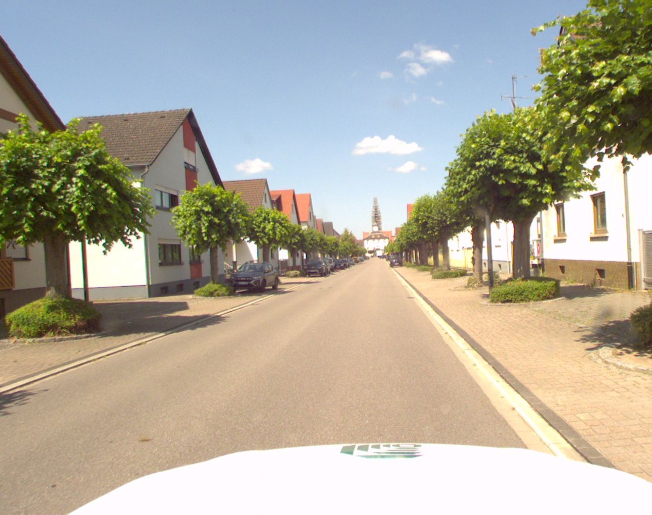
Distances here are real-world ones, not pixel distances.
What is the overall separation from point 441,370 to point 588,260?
12456 mm

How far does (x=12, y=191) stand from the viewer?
10854 mm

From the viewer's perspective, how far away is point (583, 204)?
54.4ft

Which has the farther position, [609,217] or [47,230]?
[609,217]

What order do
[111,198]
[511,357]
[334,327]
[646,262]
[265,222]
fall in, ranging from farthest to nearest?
[265,222] → [646,262] → [111,198] → [334,327] → [511,357]

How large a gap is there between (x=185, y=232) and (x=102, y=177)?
12130 millimetres

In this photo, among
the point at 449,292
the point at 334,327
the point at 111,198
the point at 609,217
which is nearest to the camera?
the point at 334,327

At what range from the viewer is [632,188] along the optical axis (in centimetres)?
1315

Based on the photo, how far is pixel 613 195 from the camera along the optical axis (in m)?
14.3

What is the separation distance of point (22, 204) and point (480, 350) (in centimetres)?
961

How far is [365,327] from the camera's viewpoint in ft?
34.6

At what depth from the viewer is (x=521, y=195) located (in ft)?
41.3

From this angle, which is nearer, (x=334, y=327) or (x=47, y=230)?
(x=334, y=327)

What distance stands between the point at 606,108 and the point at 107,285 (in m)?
23.3

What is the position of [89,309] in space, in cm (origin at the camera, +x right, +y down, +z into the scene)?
(-564, 124, 1267)

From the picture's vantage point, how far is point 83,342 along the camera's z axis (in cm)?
1123

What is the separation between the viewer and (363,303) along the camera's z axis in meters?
16.1

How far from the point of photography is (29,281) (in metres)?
16.4

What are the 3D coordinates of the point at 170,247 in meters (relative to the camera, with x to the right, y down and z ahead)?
(-7.98, -0.52, 27.12)

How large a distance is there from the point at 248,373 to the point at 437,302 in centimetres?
958

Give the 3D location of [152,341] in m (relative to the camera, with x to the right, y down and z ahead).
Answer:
(-3.59, 1.75, 10.92)

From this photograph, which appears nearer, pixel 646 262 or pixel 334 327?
pixel 334 327

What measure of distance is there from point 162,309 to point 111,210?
21.9ft
